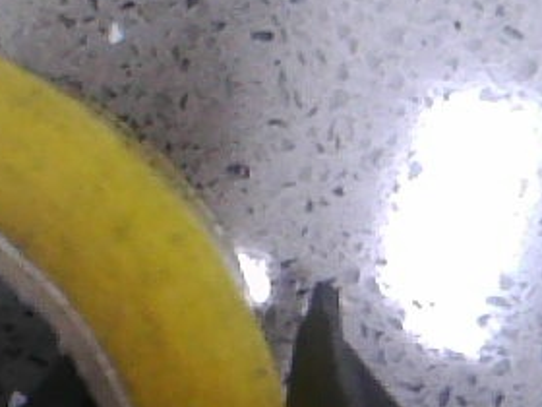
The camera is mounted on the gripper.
[request] How much extra distance from the camera does pixel <362, 2> have compared with pixel <72, 318>?
[reply] 4.7 centimeters behind.
[request] Let me know the depth of pixel <107, 318>.
[reply] Around 9.3 centimeters.
[request] Tell me the distance between the camera and pixel <148, 378>.
[reply] Estimated at 9.4 centimeters.
[request] From where the camera is, is pixel <434, 125> the more distant one compared to pixel <326, 365>?
[reply] Yes
